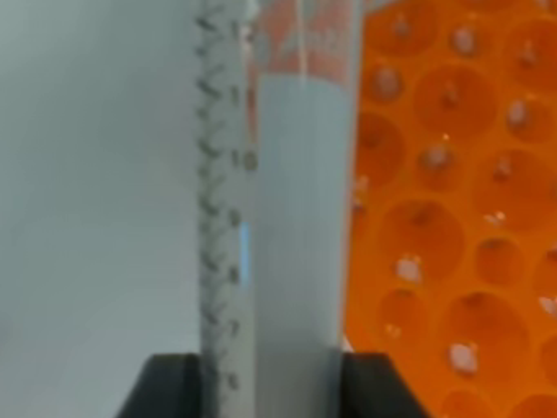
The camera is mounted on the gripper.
**Question:** What is the depth value of the rack at (525, 319) in cm? Number only.
**Answer:** 33.3

**Question:** Estimate how far from the lens pixel (30, 191) is. (Unit: cm) Number only.
**Answer:** 38.5

**Question:** Say the depth of pixel (133, 15). (Unit: cm) Number only.
**Answer:** 40.9

**Question:** What's the distance to pixel (512, 79) from the camera position in cm? Number only.
**Answer:** 36.5

**Question:** Tell me how far into the scene pixel (495, 141) sits, measured from the camera. (Unit: cm) Number only.
**Answer:** 35.5

